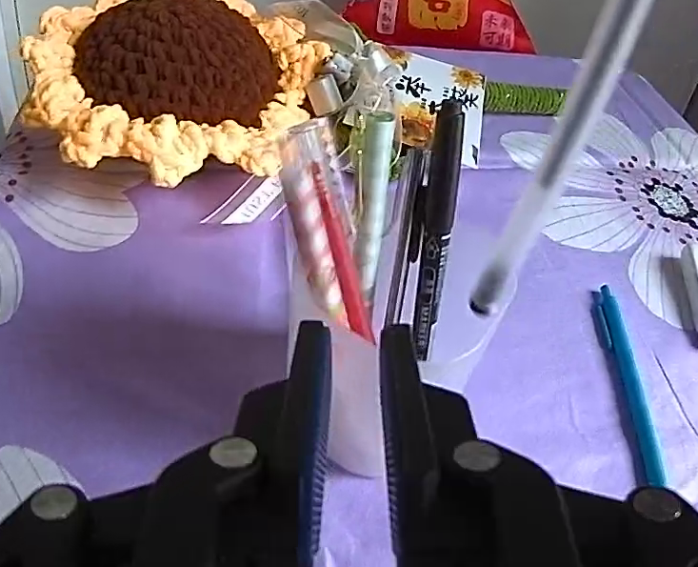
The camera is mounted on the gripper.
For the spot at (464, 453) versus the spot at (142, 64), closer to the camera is the spot at (464, 453).
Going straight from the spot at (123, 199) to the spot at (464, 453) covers 11.5 inches.
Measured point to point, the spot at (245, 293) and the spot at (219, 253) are 1.2 inches apart.
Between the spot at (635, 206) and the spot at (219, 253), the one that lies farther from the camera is the spot at (635, 206).
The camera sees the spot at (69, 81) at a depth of 11.9 inches.
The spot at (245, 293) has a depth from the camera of 11.5 inches.
